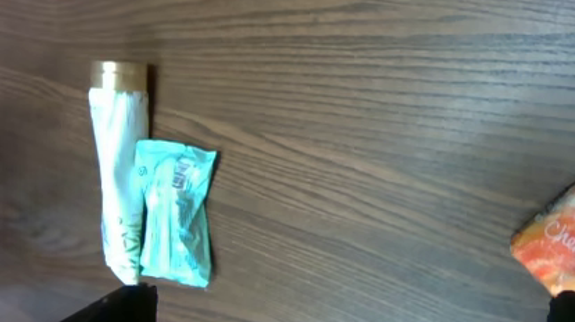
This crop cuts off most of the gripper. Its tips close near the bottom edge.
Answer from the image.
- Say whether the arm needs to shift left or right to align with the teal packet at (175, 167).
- Left for the teal packet at (175, 167).
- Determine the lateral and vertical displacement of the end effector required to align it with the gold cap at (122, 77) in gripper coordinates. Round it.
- Aligning the claw with the gold cap at (122, 77) in gripper coordinates takes 20 cm left and 4 cm down.
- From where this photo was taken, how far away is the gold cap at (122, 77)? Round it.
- 40 cm from the camera.
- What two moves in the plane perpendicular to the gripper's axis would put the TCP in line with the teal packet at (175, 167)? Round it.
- Aligning the claw with the teal packet at (175, 167) in the tool frame takes 16 cm left and 11 cm down.
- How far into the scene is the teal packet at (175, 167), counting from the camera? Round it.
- It's 40 cm away.
